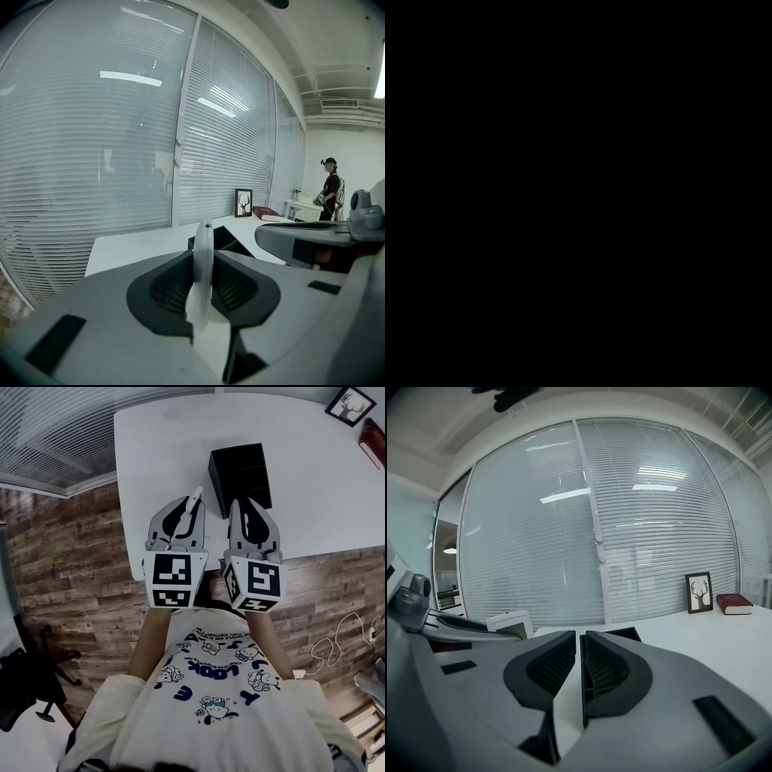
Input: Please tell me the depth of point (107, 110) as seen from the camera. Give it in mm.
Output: 347 millimeters
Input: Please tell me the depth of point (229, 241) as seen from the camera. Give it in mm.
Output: 306 millimeters
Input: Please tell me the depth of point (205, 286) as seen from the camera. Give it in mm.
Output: 86 millimeters
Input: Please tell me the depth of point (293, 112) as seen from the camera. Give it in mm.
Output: 1323 millimeters
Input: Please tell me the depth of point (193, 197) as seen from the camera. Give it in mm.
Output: 629 millimeters
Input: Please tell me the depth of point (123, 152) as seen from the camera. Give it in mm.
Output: 422 millimeters
